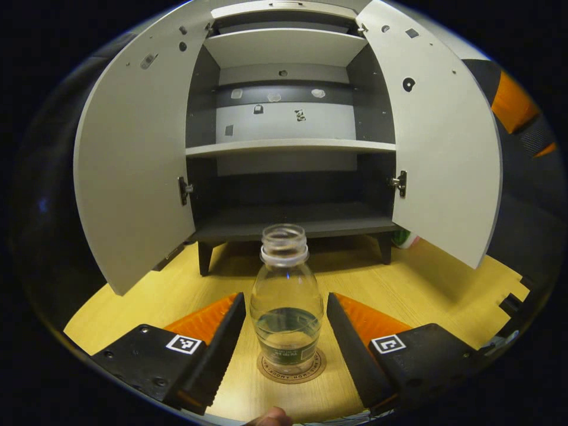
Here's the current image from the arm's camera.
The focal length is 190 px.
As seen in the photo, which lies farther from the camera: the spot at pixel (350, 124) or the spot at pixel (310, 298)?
spot at pixel (350, 124)
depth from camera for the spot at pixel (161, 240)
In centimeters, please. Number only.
25.3
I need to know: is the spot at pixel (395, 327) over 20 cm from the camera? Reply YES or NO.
NO
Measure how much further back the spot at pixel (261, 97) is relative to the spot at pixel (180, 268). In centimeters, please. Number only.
8.6
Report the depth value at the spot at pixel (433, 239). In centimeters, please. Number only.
25.8
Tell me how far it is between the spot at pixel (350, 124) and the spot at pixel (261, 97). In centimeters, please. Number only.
33.7
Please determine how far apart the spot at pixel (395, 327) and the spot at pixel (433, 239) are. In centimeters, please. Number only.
27.1
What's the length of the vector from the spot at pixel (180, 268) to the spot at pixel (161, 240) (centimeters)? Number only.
26.3
